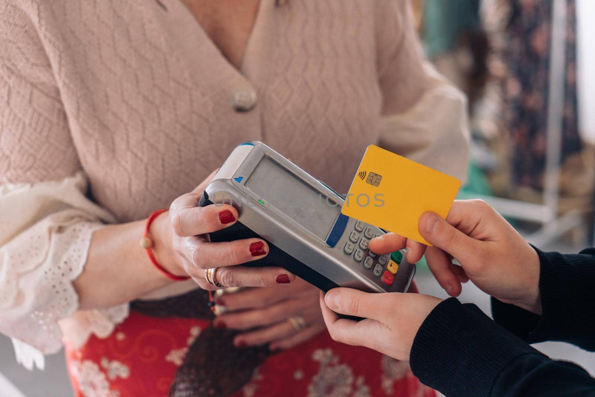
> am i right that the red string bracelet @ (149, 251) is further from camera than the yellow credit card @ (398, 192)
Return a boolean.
true
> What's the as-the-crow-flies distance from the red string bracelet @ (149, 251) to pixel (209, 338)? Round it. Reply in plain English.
Pixel (209, 338) lies at a distance from the red string bracelet @ (149, 251) of about 12 centimetres.
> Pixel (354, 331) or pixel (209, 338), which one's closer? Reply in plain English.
From the camera's viewpoint, the closer of pixel (209, 338) and pixel (354, 331) is pixel (354, 331).
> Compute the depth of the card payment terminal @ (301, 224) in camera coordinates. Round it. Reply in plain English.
The depth of the card payment terminal @ (301, 224) is 45 centimetres.
